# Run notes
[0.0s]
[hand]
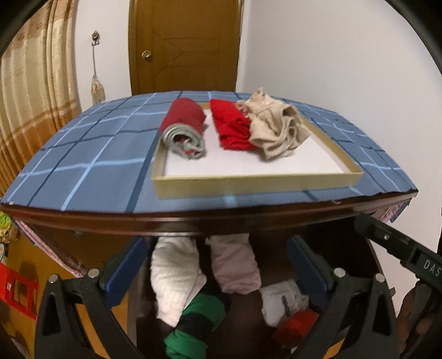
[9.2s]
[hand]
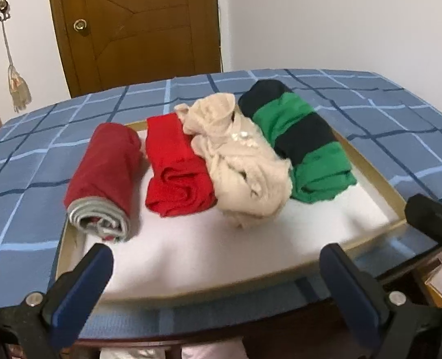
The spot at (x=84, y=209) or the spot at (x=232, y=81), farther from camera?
The spot at (x=232, y=81)
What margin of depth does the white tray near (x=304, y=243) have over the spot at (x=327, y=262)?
10.5 cm
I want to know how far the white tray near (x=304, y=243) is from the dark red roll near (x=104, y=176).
18.3 cm
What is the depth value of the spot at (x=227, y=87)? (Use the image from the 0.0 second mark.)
131.0 cm
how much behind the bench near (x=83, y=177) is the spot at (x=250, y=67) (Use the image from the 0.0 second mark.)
96.2 cm
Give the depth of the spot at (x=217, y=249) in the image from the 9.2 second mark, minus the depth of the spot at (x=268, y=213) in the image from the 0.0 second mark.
3.0 cm
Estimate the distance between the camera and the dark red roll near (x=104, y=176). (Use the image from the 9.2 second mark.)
20.4 cm
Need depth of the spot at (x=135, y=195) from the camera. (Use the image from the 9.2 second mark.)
25.8 cm
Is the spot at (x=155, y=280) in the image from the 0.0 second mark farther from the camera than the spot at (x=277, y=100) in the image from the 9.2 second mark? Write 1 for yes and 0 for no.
0
